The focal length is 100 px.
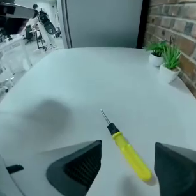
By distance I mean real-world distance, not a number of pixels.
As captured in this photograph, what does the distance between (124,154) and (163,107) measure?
0.441 feet

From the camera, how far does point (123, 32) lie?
570 mm

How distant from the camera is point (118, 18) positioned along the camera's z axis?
511 millimetres

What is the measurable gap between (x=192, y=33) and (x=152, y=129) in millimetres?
314

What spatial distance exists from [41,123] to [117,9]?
0.69m

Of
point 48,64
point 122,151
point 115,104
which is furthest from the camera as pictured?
point 48,64

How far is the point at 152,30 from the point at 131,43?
7.10 inches

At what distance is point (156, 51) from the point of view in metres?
0.29

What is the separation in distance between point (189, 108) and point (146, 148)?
0.512 ft

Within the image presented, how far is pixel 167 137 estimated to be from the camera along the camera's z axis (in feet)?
0.44

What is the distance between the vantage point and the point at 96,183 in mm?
112

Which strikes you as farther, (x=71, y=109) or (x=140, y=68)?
(x=140, y=68)

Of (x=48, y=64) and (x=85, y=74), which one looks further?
(x=48, y=64)

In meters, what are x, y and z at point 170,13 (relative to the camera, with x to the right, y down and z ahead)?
(0.276, -0.372, 0.253)

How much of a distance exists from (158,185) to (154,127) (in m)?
0.10

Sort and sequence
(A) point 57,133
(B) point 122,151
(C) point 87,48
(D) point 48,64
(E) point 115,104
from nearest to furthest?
(B) point 122,151 → (A) point 57,133 → (E) point 115,104 → (D) point 48,64 → (C) point 87,48

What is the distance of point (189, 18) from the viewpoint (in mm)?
157

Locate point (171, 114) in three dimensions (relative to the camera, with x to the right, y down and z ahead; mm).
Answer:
(152, 37, 162)

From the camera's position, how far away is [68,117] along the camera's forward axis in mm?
200

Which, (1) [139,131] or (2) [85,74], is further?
(2) [85,74]

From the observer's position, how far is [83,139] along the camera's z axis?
16.3 centimetres

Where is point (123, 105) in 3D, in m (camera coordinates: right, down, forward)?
(0.054, 0.017, 0.200)

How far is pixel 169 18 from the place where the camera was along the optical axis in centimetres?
26.5
